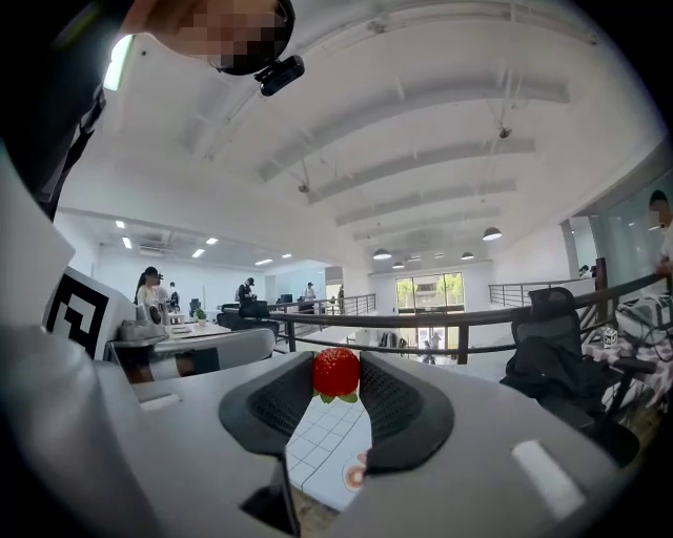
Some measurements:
Prompt: From the camera's point of view, is the spot at (417, 240) or the strawberry seen at (337, 372) farther away?
Response: the spot at (417, 240)

